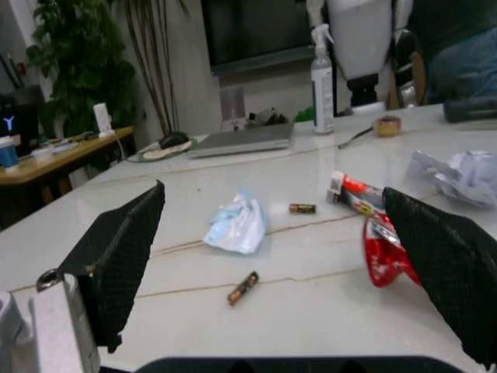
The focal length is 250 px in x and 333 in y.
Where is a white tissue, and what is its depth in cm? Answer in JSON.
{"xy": [238, 225], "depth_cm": 38.7}
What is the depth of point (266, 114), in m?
2.237
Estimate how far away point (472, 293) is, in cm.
7.4
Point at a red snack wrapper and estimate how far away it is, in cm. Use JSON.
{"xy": [380, 252], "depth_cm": 23.6}
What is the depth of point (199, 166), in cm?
68.5
